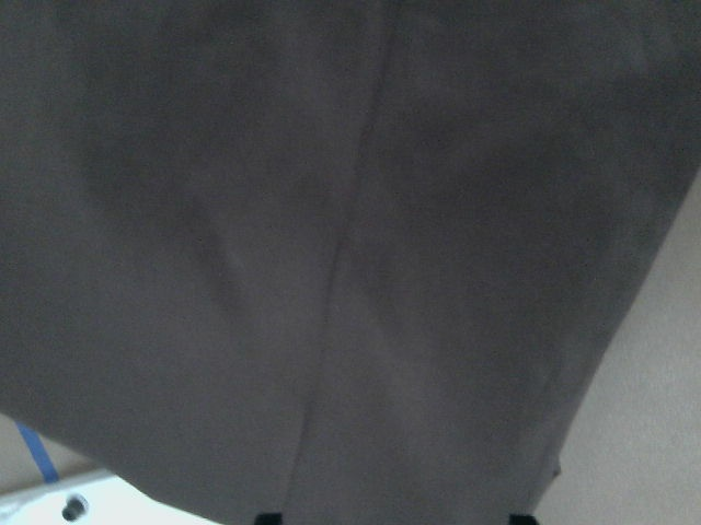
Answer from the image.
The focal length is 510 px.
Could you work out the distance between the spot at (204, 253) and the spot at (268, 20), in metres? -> My estimate is 0.11 metres.
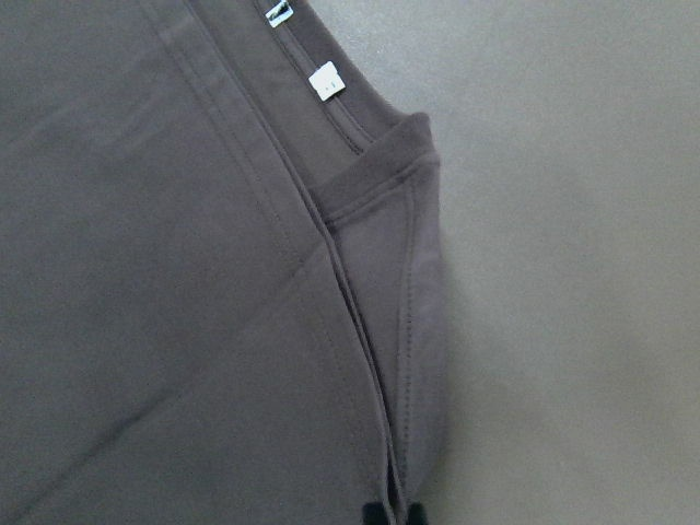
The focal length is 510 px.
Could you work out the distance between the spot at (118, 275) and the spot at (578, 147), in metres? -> My estimate is 0.22 metres.
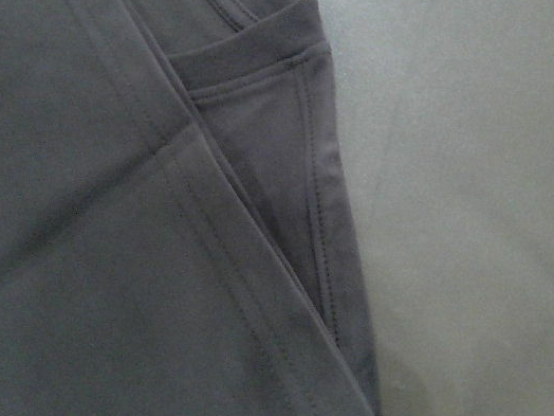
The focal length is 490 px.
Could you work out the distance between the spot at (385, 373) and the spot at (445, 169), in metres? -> My estimate is 0.07 metres.
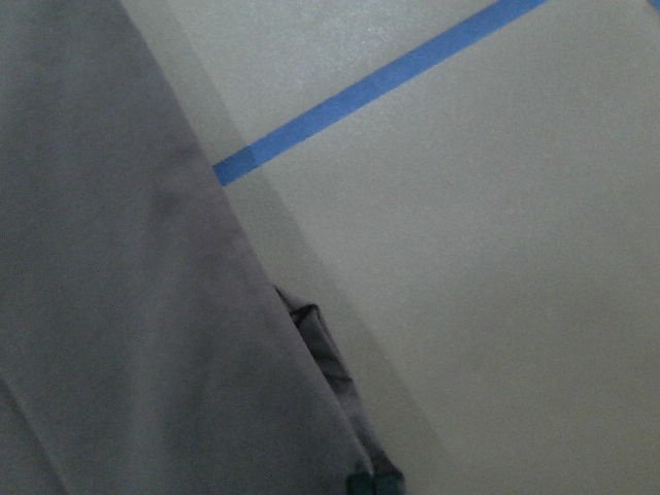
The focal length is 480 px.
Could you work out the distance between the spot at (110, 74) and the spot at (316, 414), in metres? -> My estimate is 0.17 metres.
